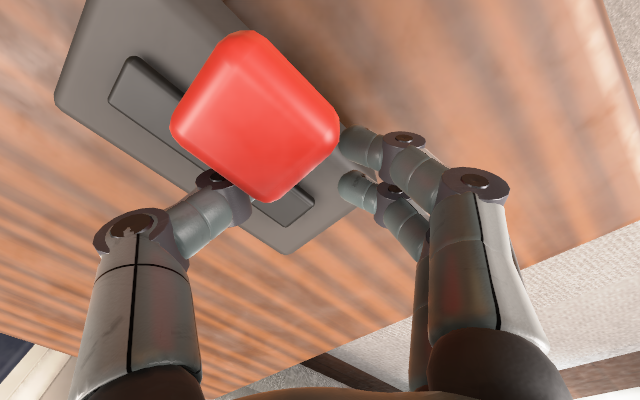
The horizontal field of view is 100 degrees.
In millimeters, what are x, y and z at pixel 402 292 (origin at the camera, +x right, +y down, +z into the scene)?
(92, 103, 298)

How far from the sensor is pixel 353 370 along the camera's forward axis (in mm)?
2232

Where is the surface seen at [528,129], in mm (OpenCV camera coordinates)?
(142, -48, 183)

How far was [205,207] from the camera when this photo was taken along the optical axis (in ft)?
0.299

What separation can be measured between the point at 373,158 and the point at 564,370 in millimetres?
3024

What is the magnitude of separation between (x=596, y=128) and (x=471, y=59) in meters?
0.105

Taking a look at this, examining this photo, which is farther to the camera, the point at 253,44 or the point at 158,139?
the point at 158,139

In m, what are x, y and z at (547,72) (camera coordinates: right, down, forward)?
(0.137, -0.077, 0.161)

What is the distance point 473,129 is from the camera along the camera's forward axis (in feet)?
0.604

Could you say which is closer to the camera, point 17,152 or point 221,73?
point 221,73

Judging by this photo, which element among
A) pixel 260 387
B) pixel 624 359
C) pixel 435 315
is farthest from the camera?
pixel 624 359

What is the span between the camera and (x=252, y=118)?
0.077 meters

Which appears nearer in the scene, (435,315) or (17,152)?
(435,315)

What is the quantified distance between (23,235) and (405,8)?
389 millimetres

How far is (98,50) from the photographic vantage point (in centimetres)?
11.7

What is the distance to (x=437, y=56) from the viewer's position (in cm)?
15.9

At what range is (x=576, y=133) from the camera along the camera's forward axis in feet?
0.600

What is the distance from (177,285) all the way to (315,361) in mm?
2453

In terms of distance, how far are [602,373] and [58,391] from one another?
365.4 cm

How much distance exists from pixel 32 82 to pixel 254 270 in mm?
223

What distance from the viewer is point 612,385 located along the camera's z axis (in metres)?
2.198

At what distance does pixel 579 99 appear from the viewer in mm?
170

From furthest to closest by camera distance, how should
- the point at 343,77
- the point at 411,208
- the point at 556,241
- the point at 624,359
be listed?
the point at 624,359 → the point at 556,241 → the point at 343,77 → the point at 411,208
